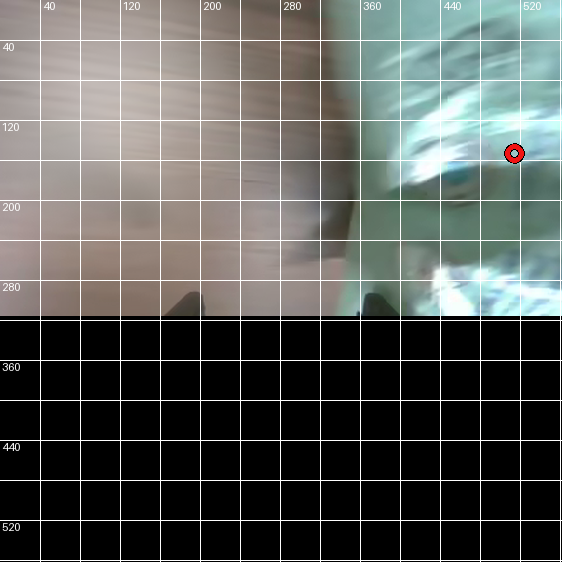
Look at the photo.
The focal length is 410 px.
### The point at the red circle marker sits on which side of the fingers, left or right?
Right, that's it.

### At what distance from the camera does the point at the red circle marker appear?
Its depth is about 8.1 cm.

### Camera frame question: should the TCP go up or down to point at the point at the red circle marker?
Move up in the image.

